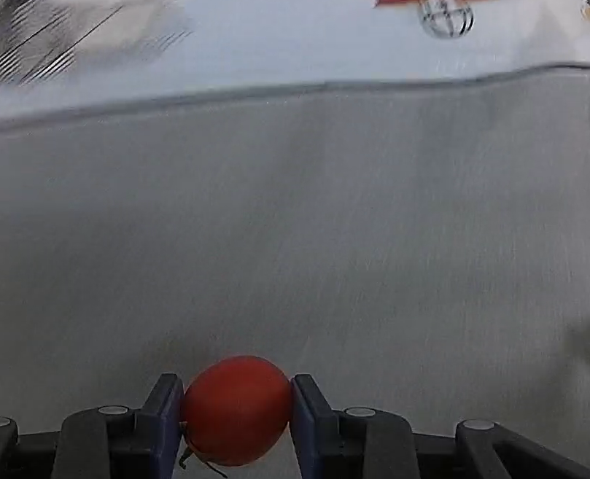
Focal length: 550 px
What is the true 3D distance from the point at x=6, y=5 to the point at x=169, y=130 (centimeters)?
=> 14.6
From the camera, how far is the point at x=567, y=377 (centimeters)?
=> 22.8
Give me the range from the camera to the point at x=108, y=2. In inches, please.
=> 11.1
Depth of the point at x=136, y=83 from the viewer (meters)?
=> 0.265
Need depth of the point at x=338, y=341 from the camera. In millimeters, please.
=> 226
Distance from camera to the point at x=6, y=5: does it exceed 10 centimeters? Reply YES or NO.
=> YES
